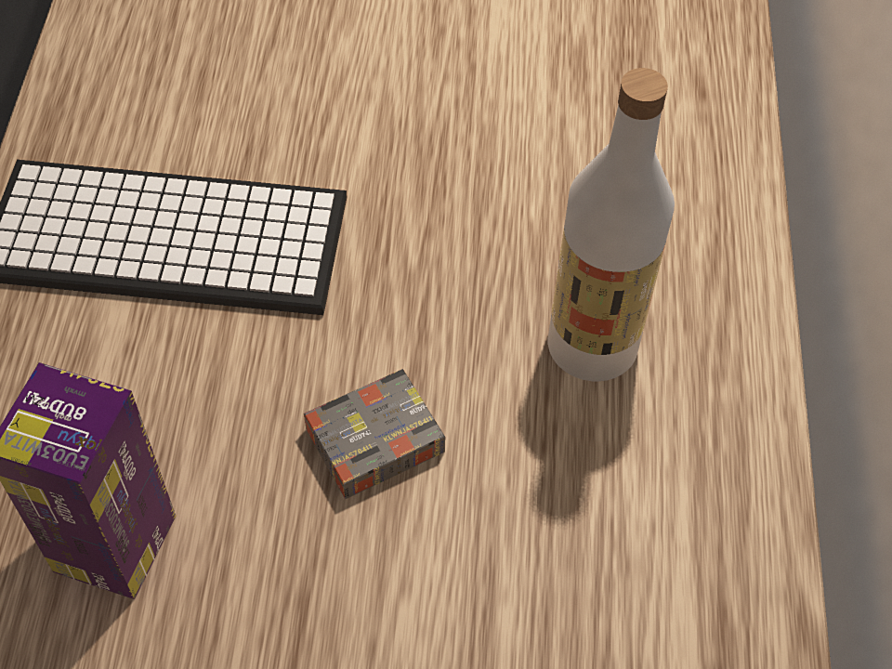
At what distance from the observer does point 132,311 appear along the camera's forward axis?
109.3cm

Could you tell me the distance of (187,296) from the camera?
42.93 inches

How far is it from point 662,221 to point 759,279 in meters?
0.245

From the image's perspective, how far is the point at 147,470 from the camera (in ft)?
2.957

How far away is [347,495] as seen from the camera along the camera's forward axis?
0.993 meters

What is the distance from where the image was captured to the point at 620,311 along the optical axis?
0.980 metres

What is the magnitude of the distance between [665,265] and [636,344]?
0.118 meters

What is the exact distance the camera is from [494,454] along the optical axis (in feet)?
3.351

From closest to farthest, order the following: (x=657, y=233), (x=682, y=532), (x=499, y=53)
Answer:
(x=657, y=233)
(x=682, y=532)
(x=499, y=53)

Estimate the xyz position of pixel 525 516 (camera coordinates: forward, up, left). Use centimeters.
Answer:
(99.2, -13.9, -6.1)

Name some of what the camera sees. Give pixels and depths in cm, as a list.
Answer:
- box [374, 433]: 100.1 cm
- bottle [613, 241]: 90.8 cm

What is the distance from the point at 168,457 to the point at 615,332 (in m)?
0.363

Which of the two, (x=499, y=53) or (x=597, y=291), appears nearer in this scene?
(x=597, y=291)

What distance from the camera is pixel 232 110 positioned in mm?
1224

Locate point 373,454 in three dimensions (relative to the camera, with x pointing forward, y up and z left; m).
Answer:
(0.990, -0.092, 0.056)

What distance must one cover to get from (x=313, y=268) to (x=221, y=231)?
9.0 centimetres

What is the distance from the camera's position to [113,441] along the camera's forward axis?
0.830 metres

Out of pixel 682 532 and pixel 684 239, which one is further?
pixel 684 239
